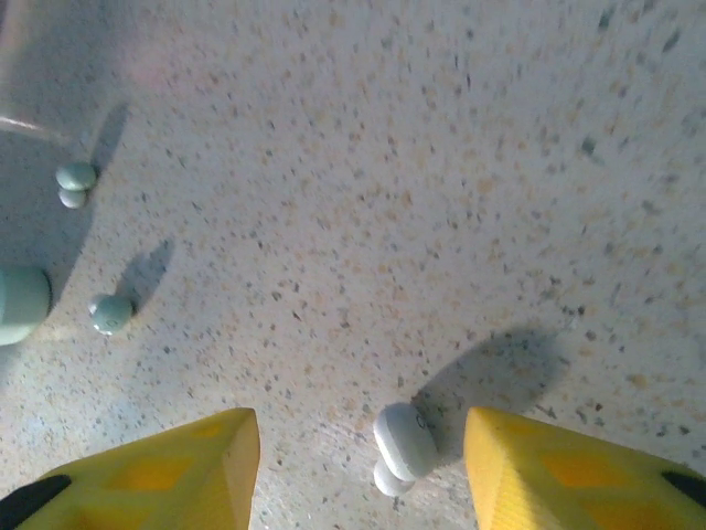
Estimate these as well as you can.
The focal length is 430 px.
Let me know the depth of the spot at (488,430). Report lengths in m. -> 0.078 metres
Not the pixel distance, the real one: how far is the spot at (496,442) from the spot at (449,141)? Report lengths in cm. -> 8.6 centimetres
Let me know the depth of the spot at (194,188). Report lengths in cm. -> 18.8 centimetres
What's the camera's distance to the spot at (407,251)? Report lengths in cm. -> 13.4 centimetres
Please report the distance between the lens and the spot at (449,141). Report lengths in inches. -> 5.0 inches
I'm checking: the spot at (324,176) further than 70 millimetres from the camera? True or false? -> True
